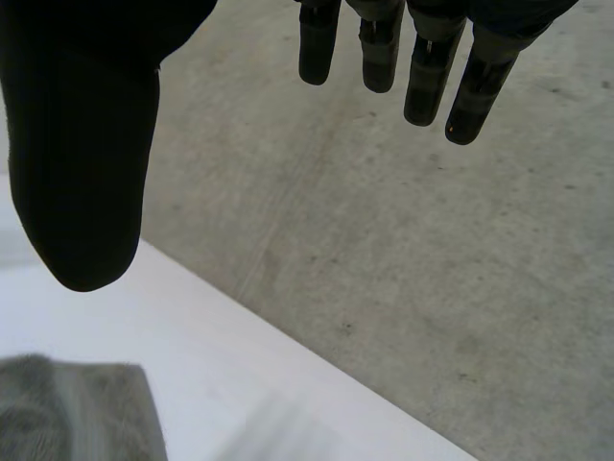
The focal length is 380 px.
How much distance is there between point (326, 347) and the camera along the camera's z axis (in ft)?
2.260

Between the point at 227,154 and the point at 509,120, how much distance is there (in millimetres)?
495

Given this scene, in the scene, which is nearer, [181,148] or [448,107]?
[448,107]

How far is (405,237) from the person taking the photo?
2.095 feet

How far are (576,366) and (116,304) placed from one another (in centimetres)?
68.5

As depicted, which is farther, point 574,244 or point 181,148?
point 181,148

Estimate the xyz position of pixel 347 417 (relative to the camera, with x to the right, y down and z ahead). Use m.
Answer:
(0.065, 0.277, 0.550)

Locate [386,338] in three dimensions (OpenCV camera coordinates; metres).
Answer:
(0.143, 0.192, 0.654)

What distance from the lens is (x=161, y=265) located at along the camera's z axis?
0.730 meters

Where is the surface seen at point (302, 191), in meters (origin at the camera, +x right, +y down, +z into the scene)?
(-0.002, -0.065, 0.694)

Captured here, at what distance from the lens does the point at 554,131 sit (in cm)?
56.4

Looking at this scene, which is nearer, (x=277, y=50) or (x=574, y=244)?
(x=574, y=244)

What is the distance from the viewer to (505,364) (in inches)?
23.44

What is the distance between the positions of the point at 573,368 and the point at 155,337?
0.613m

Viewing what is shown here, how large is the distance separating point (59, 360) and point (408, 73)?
2.069ft

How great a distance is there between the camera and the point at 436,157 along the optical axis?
2.031 feet

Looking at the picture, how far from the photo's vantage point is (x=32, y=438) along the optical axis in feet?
1.032

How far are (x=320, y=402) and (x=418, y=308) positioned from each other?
0.223m

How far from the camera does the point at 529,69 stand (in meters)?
0.572

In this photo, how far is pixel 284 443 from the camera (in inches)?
17.28

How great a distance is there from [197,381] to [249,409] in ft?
0.242
